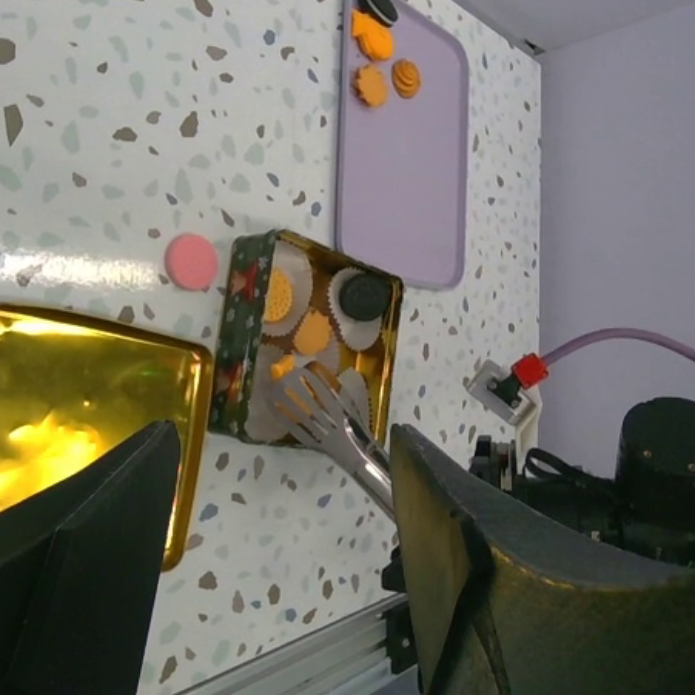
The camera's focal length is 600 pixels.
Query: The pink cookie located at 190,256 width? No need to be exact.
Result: 4 cm.
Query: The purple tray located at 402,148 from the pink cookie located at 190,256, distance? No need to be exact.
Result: 31 cm.
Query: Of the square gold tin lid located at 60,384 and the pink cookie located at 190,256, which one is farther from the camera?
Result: The pink cookie.
